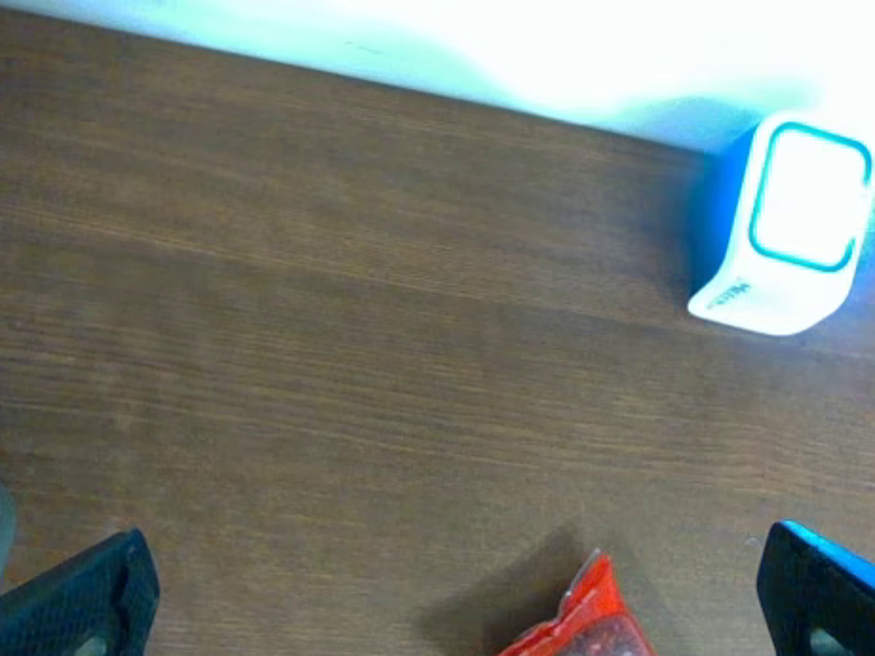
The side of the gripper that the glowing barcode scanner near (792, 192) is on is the right.
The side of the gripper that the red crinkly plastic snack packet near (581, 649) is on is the right.
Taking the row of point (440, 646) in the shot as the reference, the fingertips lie above it.
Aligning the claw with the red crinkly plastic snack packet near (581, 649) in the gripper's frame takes 6 cm right and 22 cm down.
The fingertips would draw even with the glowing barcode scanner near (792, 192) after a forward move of 32 cm.
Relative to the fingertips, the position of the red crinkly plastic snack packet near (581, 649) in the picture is lower.
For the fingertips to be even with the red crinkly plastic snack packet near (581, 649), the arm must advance 15 cm.
